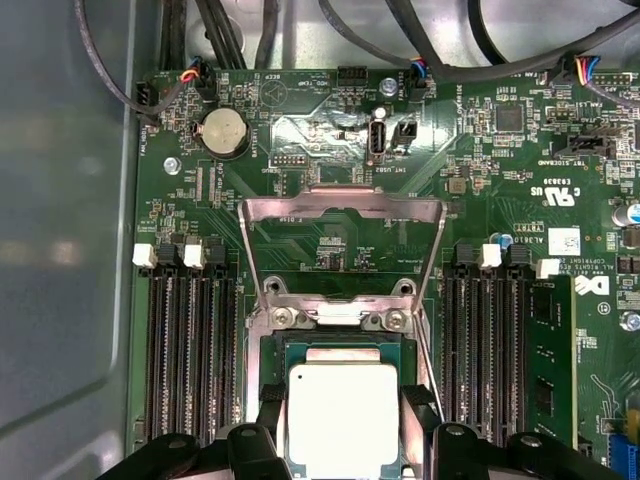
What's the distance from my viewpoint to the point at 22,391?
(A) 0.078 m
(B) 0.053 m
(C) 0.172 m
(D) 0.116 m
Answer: D
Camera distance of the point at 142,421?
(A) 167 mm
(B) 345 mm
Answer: A
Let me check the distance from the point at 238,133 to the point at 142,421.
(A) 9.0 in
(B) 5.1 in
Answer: B
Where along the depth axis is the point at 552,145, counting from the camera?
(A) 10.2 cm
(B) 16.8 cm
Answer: B
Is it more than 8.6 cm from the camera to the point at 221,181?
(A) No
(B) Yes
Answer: B
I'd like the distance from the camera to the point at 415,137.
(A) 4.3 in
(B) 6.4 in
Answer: B
